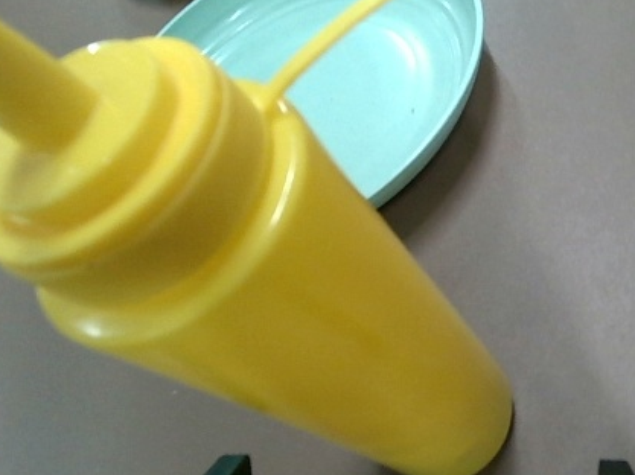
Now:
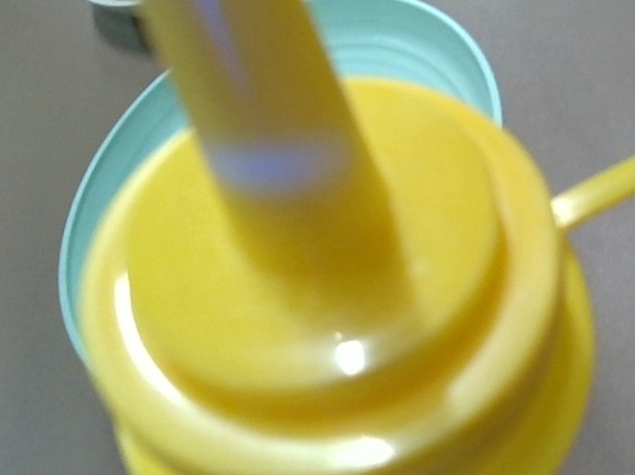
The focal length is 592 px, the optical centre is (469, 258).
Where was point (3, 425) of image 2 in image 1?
[40, 305]
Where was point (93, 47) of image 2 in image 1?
[118, 4]
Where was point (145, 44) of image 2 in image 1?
out of view
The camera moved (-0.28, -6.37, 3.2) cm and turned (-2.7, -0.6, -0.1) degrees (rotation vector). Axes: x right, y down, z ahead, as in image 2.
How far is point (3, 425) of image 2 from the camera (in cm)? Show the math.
Same point in image 1: (40, 305)
Lens distortion: too large to triangulate
Estimated depth ≈ 25.4 cm
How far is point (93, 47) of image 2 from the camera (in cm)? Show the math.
Same point in image 1: (118, 4)
Lens distortion: small
Corrected for the turn = (118, 4) rotated by (2.7, 0.6, 0.1) degrees = (119, -29)
Disparity in y = -29 - 47 = -76 px
Pixels from centre = -29 - 258 = -287 px
Depth = (focal length × move down - pixels from centre × move ahead) / disparity = (592 × (-6.37) - (-287) × 3.2) / (-76) = (-3771.04 - (-918.4)) / (-76) = -2852.64 / (-76) = 37.5 cm
